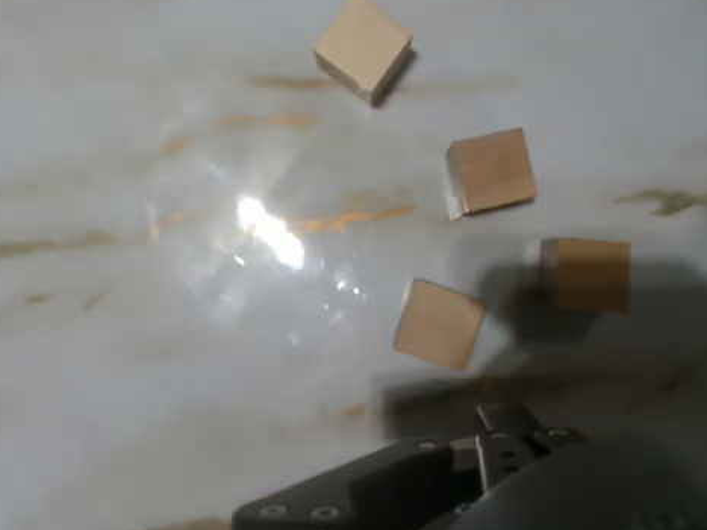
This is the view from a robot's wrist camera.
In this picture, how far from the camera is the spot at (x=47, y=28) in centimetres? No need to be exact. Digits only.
31
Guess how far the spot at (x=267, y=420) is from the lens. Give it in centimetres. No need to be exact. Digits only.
31
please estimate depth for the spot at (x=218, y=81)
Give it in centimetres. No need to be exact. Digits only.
31
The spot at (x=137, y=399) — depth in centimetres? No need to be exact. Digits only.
31
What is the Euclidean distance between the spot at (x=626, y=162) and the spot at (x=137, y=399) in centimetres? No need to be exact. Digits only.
25
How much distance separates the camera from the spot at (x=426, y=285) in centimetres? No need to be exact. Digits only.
28
